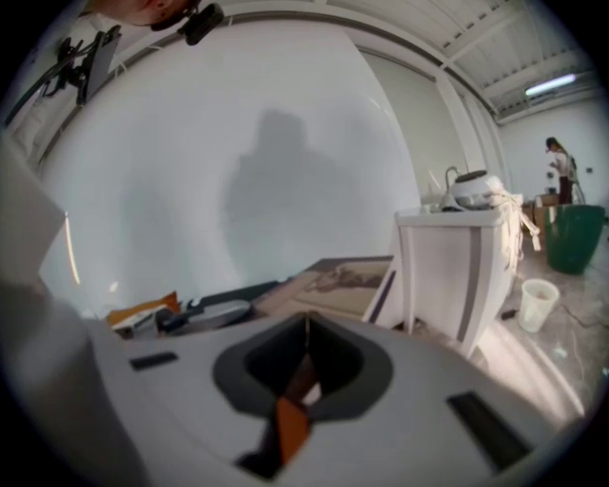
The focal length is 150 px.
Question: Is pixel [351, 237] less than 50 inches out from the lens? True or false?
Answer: True.

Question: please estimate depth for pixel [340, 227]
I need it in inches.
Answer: 26.2

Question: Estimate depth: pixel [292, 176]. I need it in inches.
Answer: 23.8

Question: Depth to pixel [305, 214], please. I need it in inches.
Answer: 24.8

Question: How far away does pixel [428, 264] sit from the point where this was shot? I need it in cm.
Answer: 59.0

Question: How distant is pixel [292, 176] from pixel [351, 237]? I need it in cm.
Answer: 38.6

